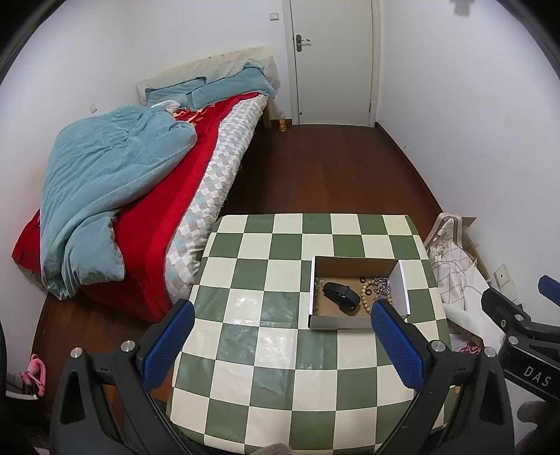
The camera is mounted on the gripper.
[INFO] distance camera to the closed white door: 1568 mm
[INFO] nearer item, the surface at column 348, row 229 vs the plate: Plate not visible
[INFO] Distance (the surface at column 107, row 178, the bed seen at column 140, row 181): 129 mm
